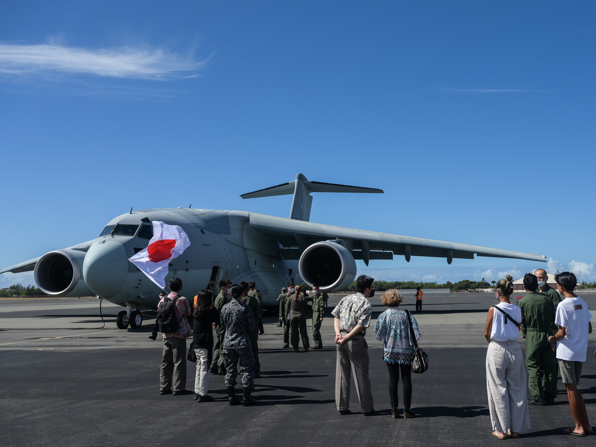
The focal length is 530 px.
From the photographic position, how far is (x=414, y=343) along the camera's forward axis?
6109mm

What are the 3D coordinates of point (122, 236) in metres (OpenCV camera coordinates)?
(-5.45, 0.40, 16.30)

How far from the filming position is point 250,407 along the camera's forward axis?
6726 mm

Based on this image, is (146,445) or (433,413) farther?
(433,413)

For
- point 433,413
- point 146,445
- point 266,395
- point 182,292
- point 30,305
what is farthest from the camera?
point 30,305

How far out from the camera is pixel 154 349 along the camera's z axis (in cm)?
1227

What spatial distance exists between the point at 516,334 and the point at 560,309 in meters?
0.57

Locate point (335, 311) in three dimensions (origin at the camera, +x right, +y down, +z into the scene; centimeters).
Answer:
(47, 111, 661)

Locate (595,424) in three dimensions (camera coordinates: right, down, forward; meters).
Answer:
(3.20, 2.15, 5.64)

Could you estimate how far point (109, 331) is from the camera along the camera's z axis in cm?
1674

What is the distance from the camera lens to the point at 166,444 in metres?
5.10

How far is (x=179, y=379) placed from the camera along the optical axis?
7547mm

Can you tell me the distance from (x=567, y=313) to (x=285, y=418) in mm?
3287

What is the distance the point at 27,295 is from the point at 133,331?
65216 mm

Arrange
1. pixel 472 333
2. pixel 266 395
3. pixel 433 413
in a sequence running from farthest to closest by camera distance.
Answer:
pixel 472 333 → pixel 266 395 → pixel 433 413

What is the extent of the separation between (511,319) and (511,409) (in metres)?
0.90

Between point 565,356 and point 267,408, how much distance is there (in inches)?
138

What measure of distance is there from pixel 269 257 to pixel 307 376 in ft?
49.9

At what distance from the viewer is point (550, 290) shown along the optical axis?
816 centimetres

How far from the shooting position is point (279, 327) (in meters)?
17.9

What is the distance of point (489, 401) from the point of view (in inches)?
211

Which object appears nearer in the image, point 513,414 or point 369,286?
point 513,414

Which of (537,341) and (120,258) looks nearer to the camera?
(537,341)
